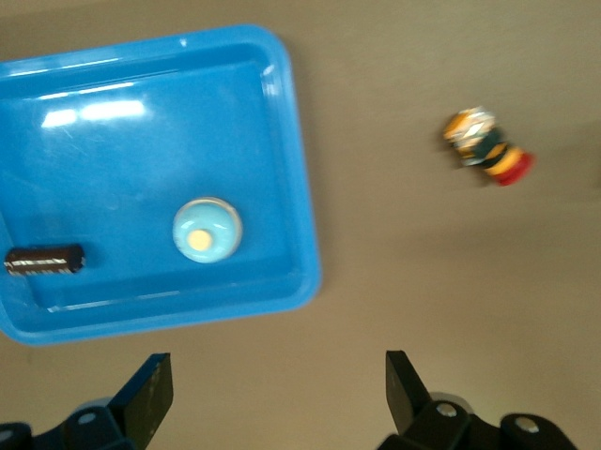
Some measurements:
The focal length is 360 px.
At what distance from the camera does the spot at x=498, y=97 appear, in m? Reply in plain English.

Roughly 0.345 m from the viewpoint.

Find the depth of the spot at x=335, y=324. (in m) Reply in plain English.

Depth: 0.407 m.

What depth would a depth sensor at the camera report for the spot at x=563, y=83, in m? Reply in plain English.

0.342 m, roughly.

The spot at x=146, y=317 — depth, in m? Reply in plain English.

0.376 m.

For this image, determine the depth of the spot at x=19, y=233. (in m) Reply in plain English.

I'd estimate 0.367 m.

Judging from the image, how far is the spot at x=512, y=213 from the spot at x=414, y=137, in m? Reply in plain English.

Somewhere around 0.134 m.

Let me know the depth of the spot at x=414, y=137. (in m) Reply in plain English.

Close to 0.353 m.

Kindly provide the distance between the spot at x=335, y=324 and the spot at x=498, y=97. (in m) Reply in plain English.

approx 0.285 m

